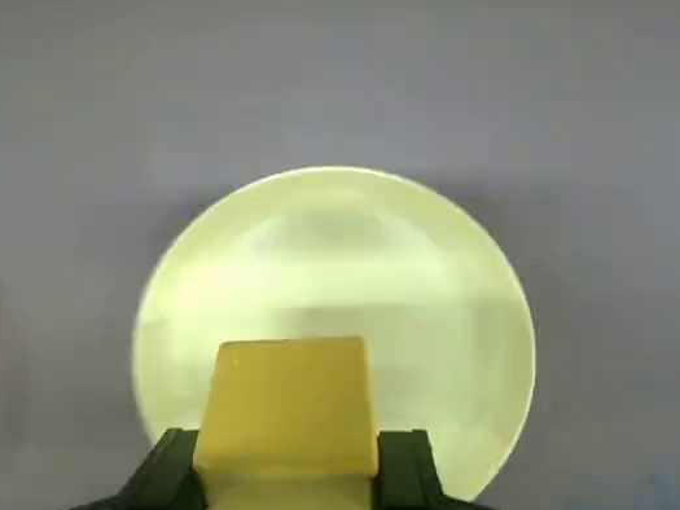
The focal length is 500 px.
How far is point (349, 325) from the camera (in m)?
0.242
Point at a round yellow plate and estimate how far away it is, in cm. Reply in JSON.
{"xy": [315, 251], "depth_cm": 23.4}
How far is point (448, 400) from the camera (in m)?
0.244
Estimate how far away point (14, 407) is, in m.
0.256
